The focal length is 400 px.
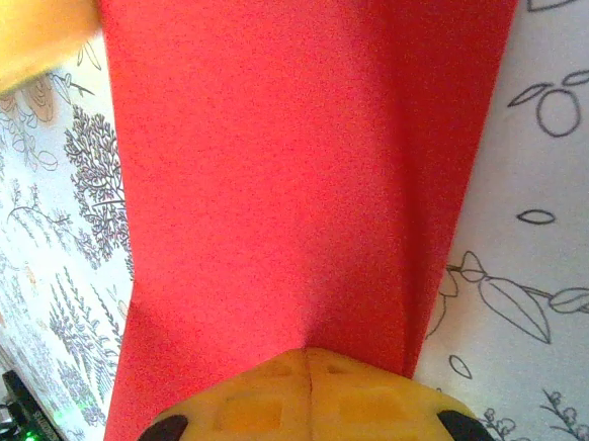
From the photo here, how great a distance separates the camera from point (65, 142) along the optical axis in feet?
0.477

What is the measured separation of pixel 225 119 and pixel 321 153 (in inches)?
0.99

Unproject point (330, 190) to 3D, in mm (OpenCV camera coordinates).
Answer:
(7, -5, 71)

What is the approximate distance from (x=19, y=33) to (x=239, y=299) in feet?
0.258

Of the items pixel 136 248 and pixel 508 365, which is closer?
pixel 508 365

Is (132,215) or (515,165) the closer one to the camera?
(515,165)

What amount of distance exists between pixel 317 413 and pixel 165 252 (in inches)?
2.83

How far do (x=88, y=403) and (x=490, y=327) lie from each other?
0.276 meters

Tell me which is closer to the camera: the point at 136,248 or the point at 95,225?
the point at 136,248

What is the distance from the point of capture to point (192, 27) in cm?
8.0

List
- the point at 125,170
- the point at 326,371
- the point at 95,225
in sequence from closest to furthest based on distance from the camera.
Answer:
the point at 326,371
the point at 125,170
the point at 95,225

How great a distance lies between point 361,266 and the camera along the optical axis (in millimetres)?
72

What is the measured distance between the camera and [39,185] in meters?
0.180

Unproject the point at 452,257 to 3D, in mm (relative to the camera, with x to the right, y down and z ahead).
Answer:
(25, 6, 61)

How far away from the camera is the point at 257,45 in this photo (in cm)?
7.1

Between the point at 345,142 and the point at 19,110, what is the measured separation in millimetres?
161

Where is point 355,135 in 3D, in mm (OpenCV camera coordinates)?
(10, -14, 64)

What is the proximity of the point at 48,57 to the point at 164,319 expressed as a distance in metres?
0.080

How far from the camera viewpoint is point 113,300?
0.166 meters

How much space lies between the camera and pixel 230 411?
6.9 cm

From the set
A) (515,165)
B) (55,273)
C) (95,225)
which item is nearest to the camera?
(515,165)

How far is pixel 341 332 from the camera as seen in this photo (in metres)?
0.082

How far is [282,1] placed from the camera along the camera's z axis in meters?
0.065
